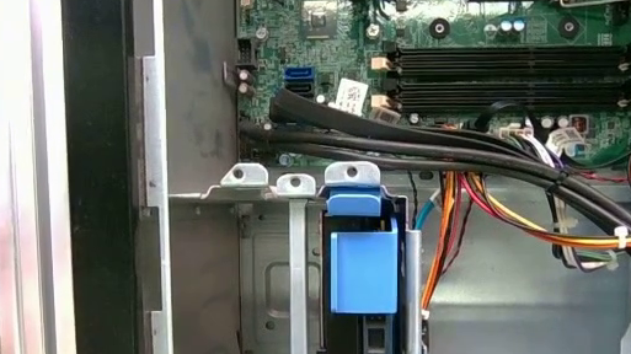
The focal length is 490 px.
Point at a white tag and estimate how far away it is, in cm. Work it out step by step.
Pixel: (351, 96)
Edge pixels: (347, 112), (355, 81)
Size in the image = sqrt((355 - 347)^2 + (112 - 81)^2) = 32 px
Real size ≈ 1.5 cm
Depth = focal length * real size / size in the image = 490 * 1.5 / 32 = 23.0 cm
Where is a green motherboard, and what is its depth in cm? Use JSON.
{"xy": [297, 12], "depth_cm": 28.5}
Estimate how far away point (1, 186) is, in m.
0.320
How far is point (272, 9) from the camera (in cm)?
28.5
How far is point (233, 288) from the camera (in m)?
0.298
